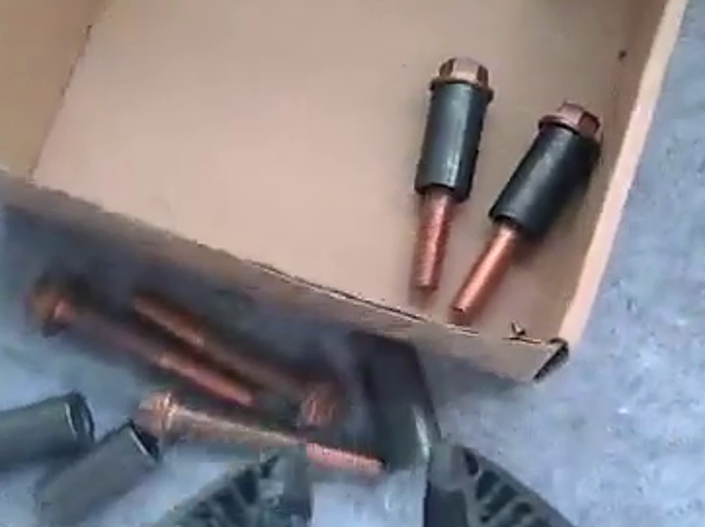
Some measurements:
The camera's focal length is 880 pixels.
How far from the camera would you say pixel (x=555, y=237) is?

276 mm

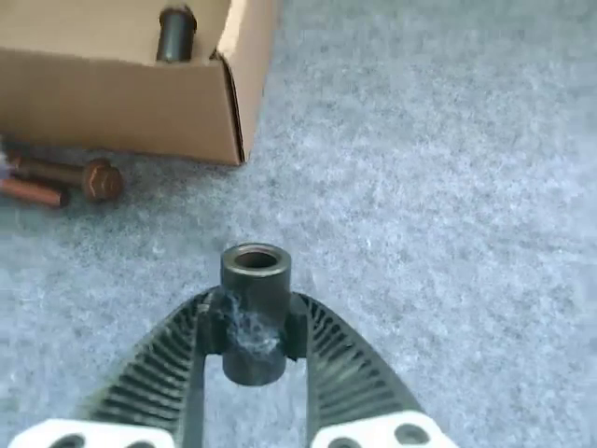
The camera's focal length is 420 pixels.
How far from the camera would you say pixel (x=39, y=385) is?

162 mm

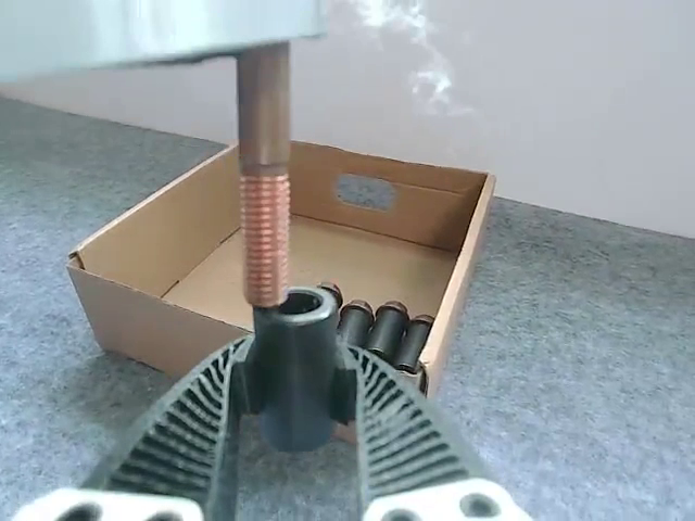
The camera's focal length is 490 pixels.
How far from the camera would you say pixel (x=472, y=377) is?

269 mm

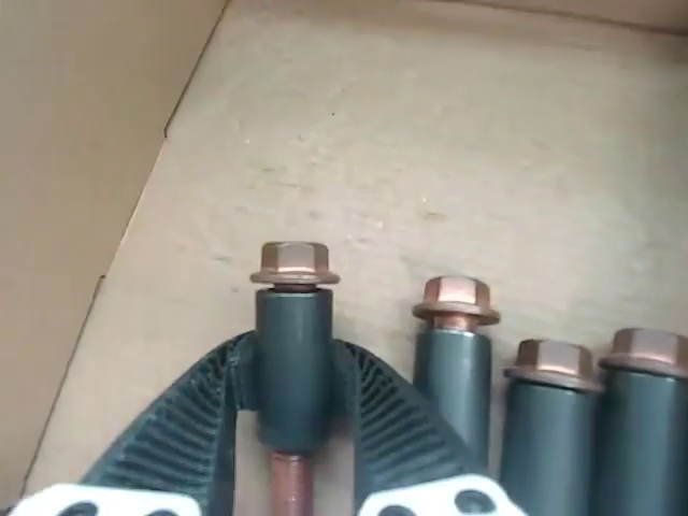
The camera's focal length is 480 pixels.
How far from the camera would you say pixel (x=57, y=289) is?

146 mm

